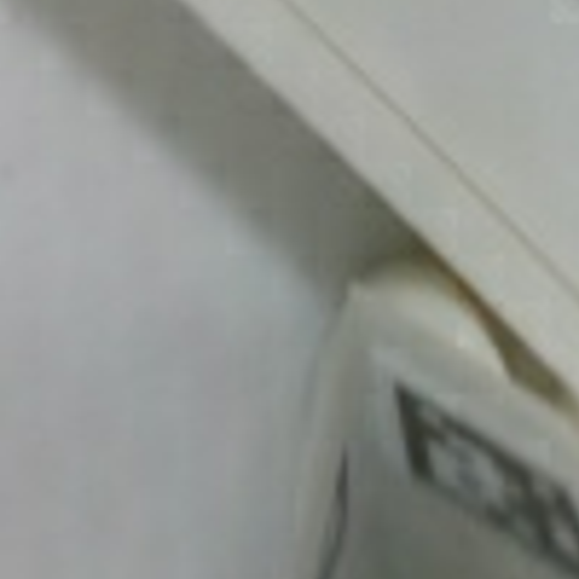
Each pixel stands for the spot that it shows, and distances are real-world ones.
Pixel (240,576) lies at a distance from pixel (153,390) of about 2.2 cm.
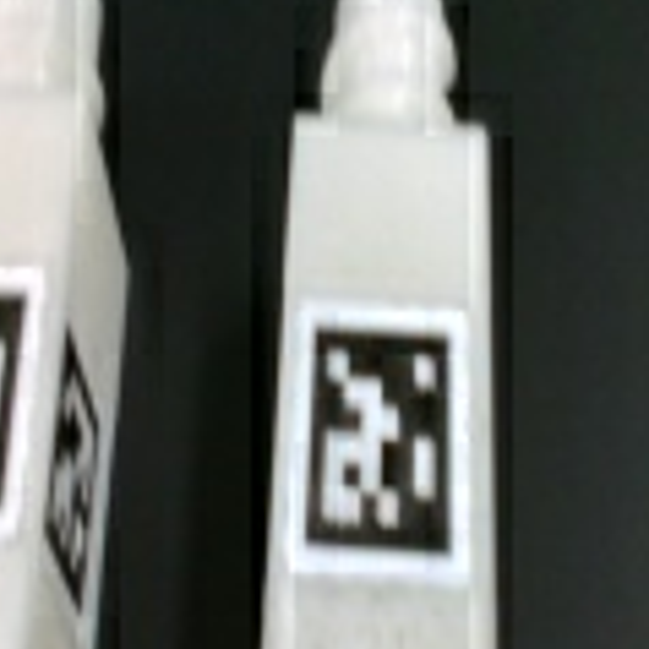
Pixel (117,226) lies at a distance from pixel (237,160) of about 2.7 cm.
